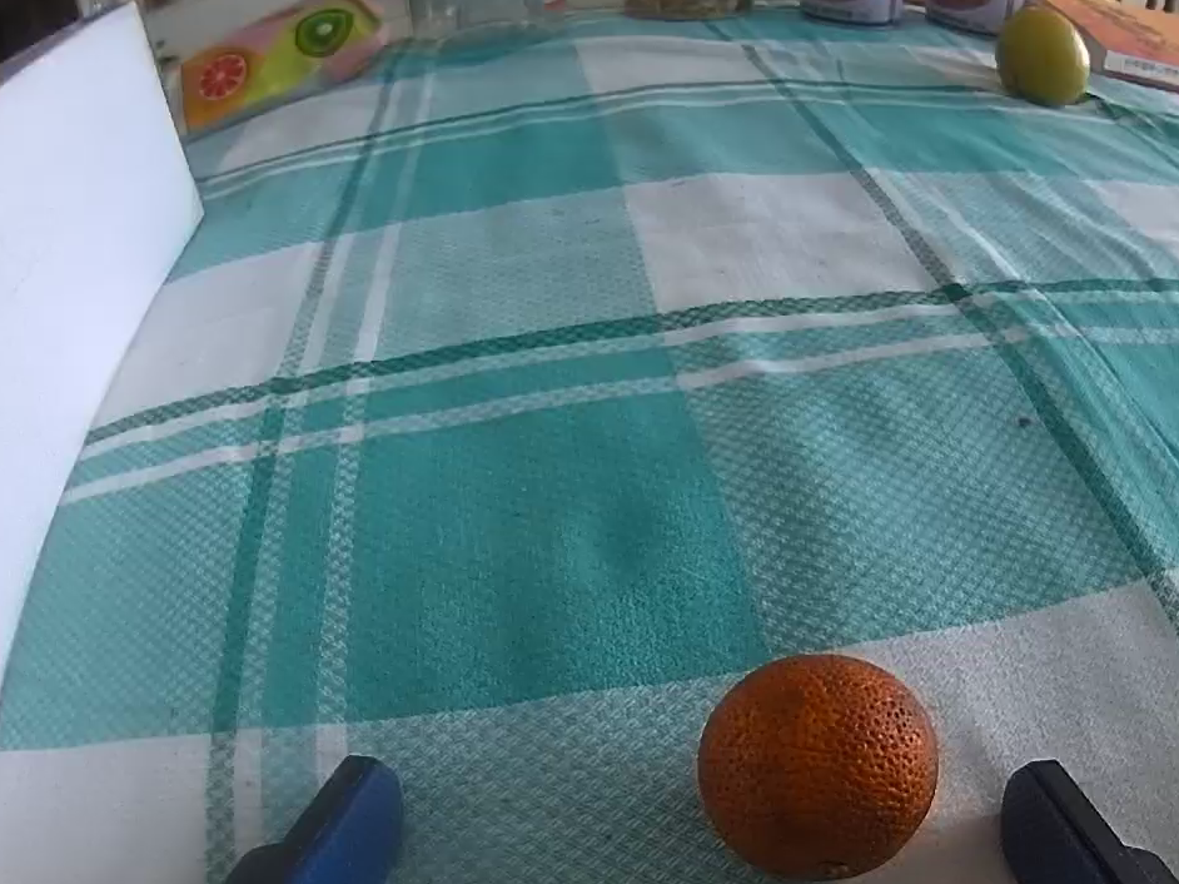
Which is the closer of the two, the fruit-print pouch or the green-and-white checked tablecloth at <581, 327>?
green-and-white checked tablecloth
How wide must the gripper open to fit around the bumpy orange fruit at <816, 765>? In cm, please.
3.2
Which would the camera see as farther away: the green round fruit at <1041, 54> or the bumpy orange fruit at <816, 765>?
green round fruit
